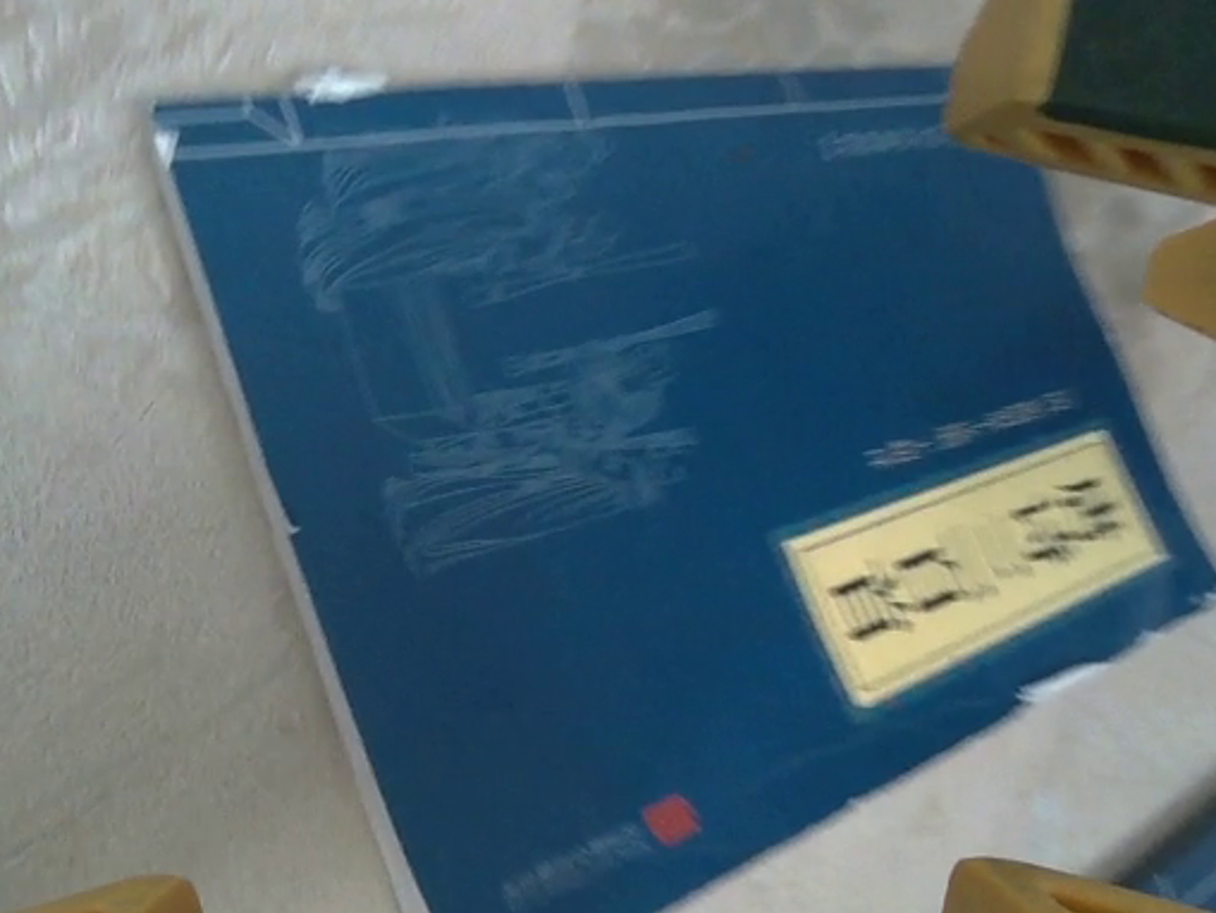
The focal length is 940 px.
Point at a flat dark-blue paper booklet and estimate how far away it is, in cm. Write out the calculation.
Location: (686, 503)
Edge pixels: (590, 80), (834, 812)
Size in pixels = sqrt((834 - 590)^2 + (812 - 80)^2) = 772 px
Physical size ≈ 12.8 cm
Distance = focal length * physical size / size in pixels = 940 * 12.8 / 772 = 15.6 cm
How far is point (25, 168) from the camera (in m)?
0.13
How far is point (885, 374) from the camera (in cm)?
17.3
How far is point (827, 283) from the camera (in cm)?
17.1
